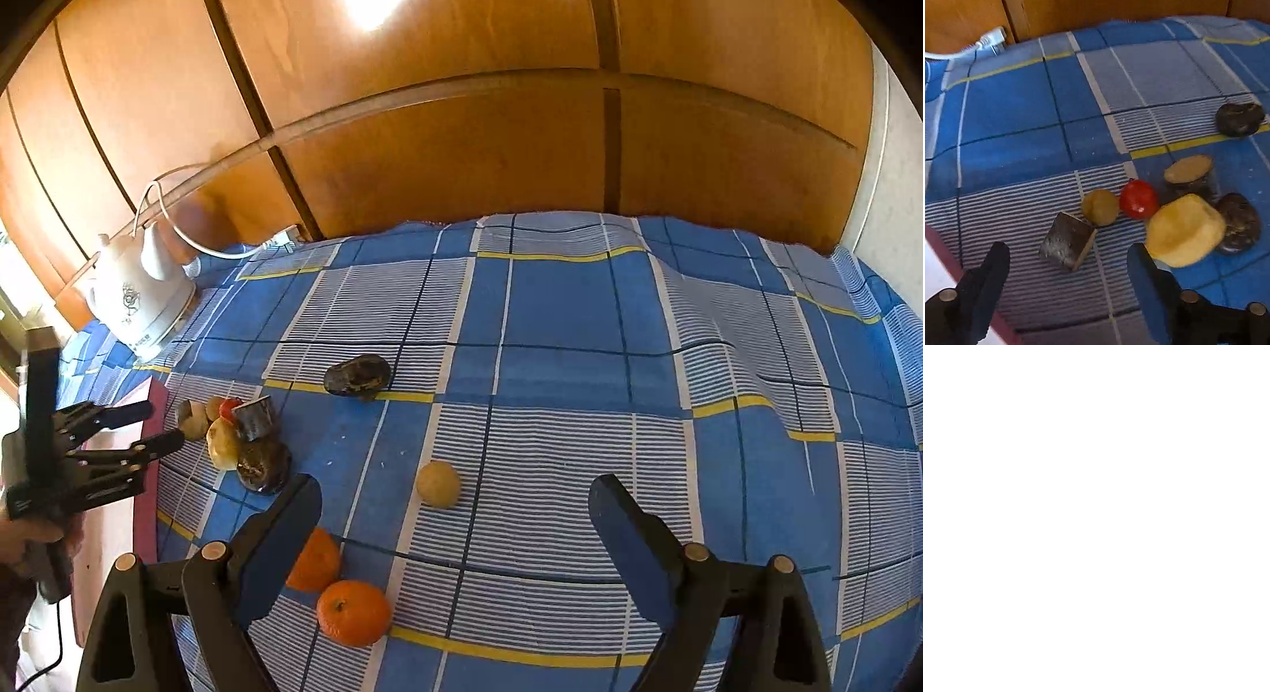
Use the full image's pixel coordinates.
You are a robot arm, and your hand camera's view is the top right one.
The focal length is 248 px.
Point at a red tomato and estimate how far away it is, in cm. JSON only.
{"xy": [1139, 199], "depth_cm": 15.0}
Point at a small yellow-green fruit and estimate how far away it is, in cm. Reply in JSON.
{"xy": [1100, 207], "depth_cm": 15.1}
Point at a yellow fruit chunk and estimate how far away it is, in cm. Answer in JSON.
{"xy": [1185, 230], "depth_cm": 12.5}
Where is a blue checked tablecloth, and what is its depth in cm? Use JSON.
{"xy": [1029, 126], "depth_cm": 21.2}
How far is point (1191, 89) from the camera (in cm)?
21.9
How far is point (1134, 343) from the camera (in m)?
0.123
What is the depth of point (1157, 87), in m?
0.223
